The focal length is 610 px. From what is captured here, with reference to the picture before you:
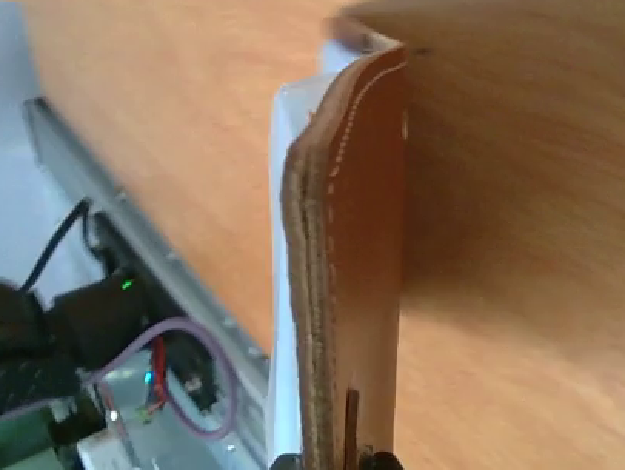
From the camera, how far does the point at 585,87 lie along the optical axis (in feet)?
0.42

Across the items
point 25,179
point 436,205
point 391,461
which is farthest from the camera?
point 25,179

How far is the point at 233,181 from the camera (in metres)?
0.29

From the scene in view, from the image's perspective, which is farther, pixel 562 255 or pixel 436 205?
pixel 436 205

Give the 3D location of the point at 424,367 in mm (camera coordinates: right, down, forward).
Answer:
(39, 46, 207)

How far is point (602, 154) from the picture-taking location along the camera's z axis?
12.8 cm

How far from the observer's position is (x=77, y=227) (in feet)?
2.01

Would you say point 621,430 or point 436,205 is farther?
point 436,205

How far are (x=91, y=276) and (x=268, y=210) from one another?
44.2 cm

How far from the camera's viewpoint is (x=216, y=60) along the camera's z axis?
0.866ft

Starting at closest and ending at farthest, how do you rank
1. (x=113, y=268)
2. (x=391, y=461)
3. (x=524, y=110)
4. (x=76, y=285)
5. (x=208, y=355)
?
1. (x=391, y=461)
2. (x=524, y=110)
3. (x=208, y=355)
4. (x=113, y=268)
5. (x=76, y=285)

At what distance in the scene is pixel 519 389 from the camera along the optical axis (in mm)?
171

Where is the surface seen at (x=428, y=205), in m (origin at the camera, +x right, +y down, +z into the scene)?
(0.035, -0.009, 0.179)

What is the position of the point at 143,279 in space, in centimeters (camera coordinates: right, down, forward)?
(-12.3, 3.3, 44.7)

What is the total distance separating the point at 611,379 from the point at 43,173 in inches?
26.51

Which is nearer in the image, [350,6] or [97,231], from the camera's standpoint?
[350,6]

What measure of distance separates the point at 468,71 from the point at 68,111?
0.44 m

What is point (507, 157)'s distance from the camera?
0.491 feet

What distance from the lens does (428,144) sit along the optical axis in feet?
0.56

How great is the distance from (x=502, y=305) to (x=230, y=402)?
25.4 cm

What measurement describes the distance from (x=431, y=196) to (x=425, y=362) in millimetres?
62

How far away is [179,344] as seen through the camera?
0.42m

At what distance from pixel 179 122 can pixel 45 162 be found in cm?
40.6
